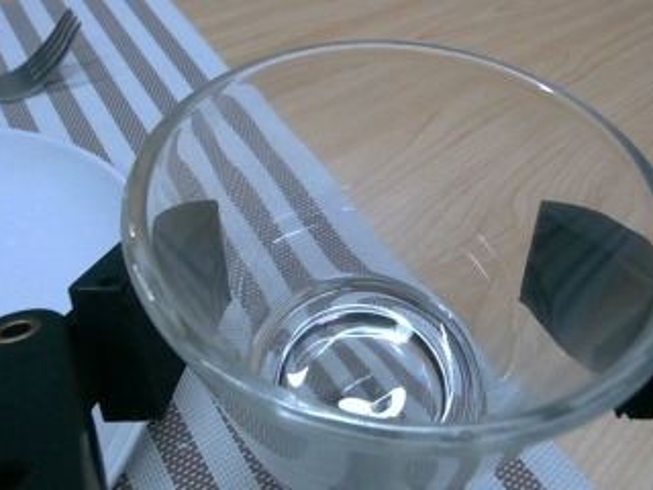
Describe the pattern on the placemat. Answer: Brown and white stripes
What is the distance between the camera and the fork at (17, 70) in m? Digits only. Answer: 0.252
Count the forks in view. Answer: There is one fork in view.
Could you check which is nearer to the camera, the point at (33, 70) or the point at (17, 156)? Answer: point at (17, 156)
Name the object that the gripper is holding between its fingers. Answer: A clear glass
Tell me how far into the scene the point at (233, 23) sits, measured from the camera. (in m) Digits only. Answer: 0.294
